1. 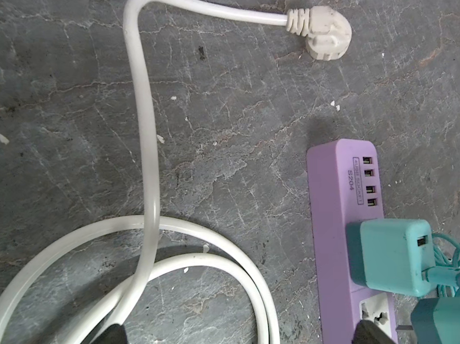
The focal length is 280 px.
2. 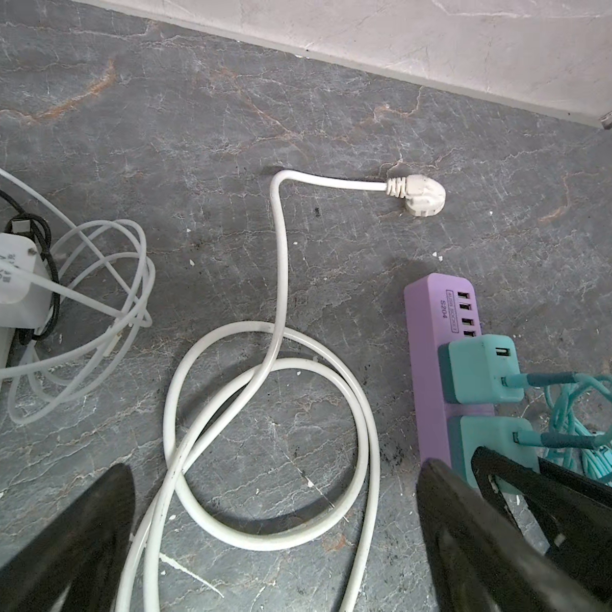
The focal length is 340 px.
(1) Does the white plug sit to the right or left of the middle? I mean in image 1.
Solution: Right.
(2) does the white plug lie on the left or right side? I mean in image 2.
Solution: Right.
